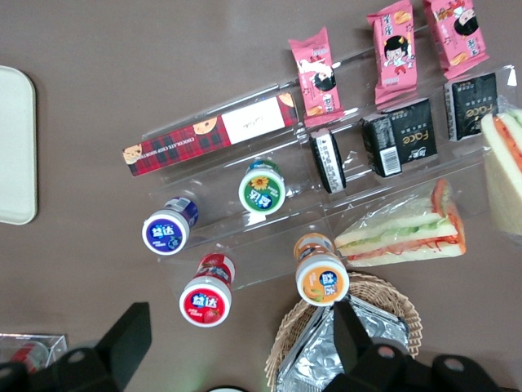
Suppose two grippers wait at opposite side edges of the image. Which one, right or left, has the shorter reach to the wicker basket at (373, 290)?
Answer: right
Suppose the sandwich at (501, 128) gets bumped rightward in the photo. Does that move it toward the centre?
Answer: no
